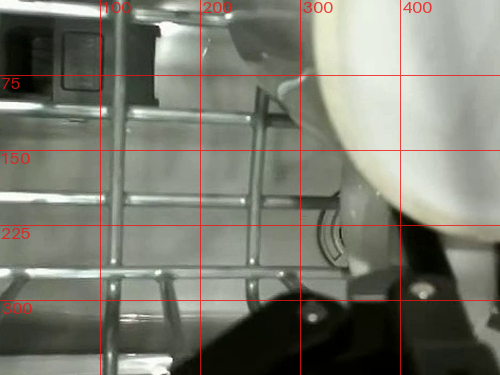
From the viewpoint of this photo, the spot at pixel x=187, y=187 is 24.8 in away.
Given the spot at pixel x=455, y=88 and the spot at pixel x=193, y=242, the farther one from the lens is the spot at pixel x=193, y=242.
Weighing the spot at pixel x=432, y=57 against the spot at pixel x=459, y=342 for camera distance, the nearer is the spot at pixel x=459, y=342.
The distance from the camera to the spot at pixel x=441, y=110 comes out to 5.1 in.
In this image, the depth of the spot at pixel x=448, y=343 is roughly 4.1 in.
